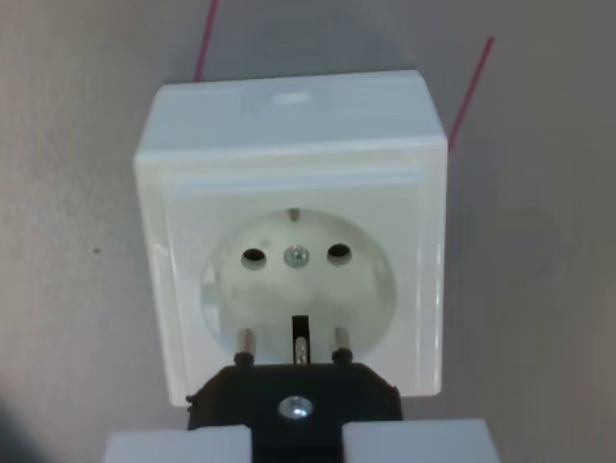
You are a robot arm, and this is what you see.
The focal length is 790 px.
### How far away from the viewer does the point at (409, 114) sit?
(A) 7.6 cm (B) 16.0 cm
B

### Which is nearer to the camera, would you say: the point at (152, 261) or the point at (53, 158)?
(A) the point at (53, 158) (B) the point at (152, 261)
B

### Compute the depth of the point at (83, 248) in camera coordinates.
(A) 20.9 cm (B) 6.7 cm (C) 11.9 cm
A

### I want to know how far the point at (293, 182) is from the point at (389, 23).
(A) 5.7 cm (B) 1.7 cm (C) 0.9 cm (D) 3.1 cm
A

### Give the depth of the point at (389, 23) relative to the camera.
(A) 29.4 cm (B) 18.5 cm
B

### From the camera, how far is the point at (342, 260)?
(A) 25.2 cm (B) 17.6 cm
B

### the camera and the point at (293, 182) less than 8 cm apart?
(A) Yes (B) No
B

### How far does the point at (409, 114) sit from the point at (342, 260)?
(A) 1.8 cm (B) 3.6 cm (C) 2.5 cm
B

